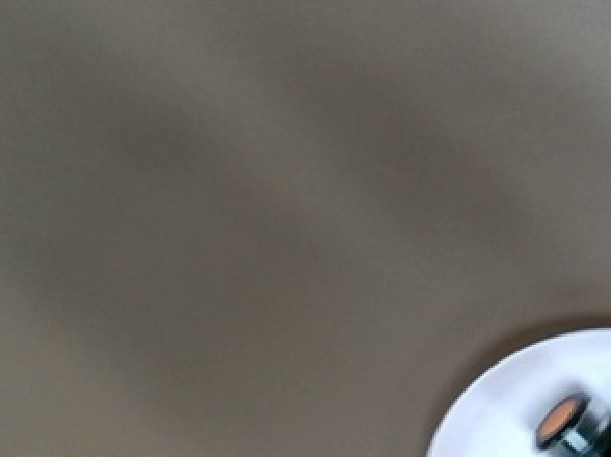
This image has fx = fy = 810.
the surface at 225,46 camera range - 399 mm
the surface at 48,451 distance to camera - 485 mm
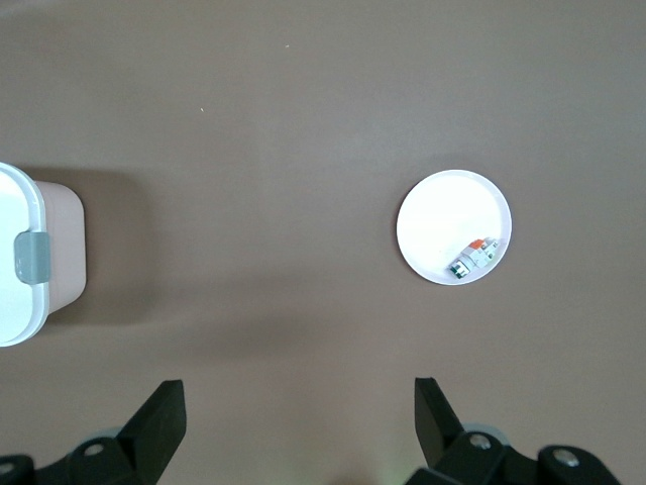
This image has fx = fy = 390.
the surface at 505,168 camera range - 629 mm
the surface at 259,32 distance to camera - 606 mm
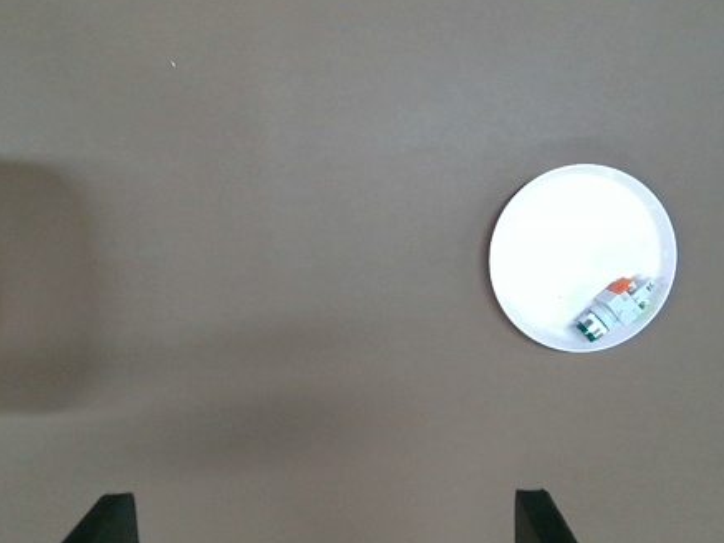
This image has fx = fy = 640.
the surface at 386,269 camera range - 642 mm
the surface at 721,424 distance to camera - 655 mm
